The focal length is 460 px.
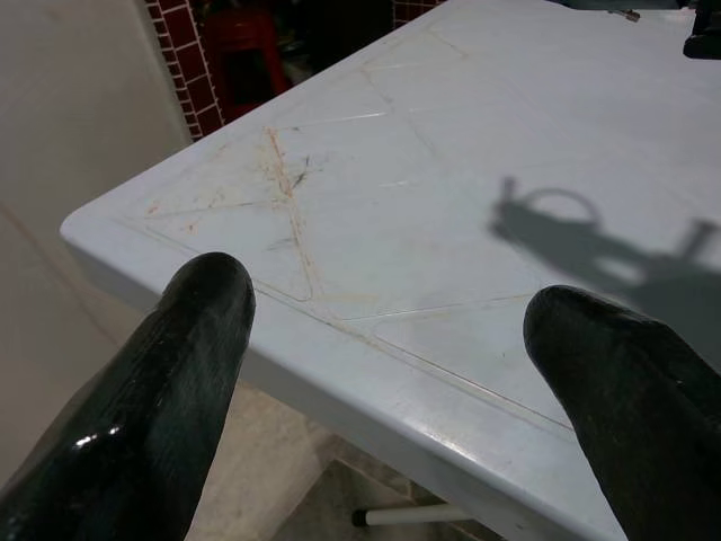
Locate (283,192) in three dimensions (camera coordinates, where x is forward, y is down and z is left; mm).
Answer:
(306, -51, 53)

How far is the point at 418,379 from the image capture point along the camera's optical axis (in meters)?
0.187

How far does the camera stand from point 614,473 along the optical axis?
0.244 ft

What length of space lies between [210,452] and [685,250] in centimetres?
24.1

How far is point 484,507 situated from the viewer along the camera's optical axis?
17.0 centimetres

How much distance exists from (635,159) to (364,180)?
17.5cm

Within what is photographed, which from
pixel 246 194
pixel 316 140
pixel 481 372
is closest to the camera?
pixel 481 372

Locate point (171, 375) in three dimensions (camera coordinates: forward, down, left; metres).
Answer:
(0.063, 0.015, 0.026)

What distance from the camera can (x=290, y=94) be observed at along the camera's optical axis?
0.433 m

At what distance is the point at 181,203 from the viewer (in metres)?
0.307

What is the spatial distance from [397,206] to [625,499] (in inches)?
8.78

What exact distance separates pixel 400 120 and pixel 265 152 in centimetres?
11.1

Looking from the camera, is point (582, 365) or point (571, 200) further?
point (571, 200)

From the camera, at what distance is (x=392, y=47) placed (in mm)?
506

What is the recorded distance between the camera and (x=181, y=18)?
2.260 feet

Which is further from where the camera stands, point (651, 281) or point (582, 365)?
point (651, 281)

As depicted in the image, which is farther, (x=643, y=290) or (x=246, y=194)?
(x=246, y=194)

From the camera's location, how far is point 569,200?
0.878 ft

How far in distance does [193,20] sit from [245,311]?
0.761 meters

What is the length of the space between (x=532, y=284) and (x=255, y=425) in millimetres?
880

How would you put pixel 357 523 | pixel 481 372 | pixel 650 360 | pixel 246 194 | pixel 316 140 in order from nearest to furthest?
pixel 650 360 → pixel 481 372 → pixel 246 194 → pixel 316 140 → pixel 357 523

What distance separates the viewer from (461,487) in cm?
17.3

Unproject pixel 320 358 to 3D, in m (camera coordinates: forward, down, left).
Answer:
(0.200, 0.039, 0.019)
